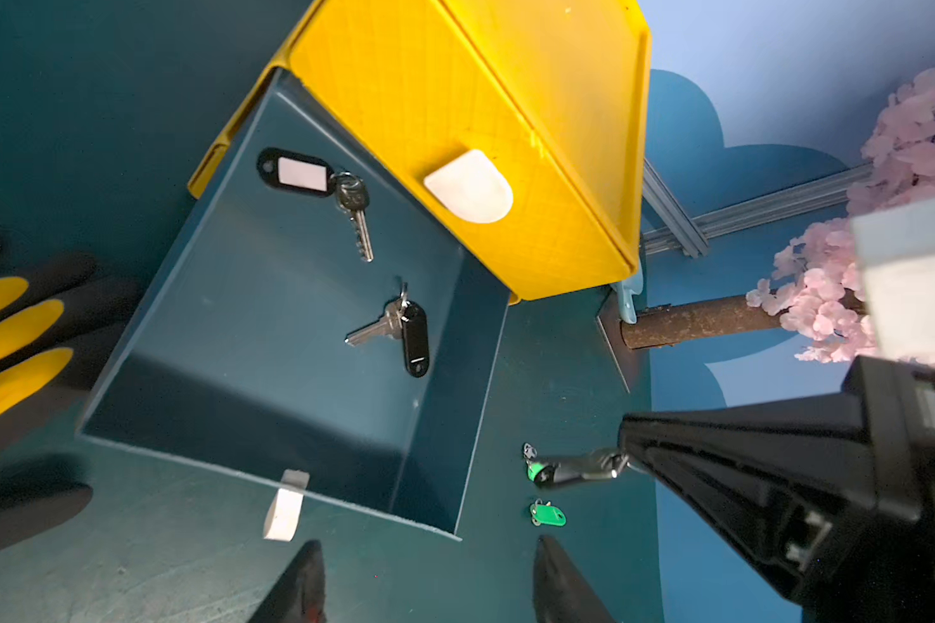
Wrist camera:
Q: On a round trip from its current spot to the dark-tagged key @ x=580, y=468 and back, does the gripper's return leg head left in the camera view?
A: yes
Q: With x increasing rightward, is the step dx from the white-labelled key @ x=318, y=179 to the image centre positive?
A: yes
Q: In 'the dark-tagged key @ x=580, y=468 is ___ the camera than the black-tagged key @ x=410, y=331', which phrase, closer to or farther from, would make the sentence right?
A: closer to
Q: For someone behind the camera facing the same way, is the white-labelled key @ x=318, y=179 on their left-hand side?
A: yes
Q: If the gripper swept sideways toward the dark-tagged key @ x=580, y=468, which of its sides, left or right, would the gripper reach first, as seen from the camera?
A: left
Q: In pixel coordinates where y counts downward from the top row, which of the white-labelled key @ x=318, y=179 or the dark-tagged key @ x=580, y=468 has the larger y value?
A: the dark-tagged key
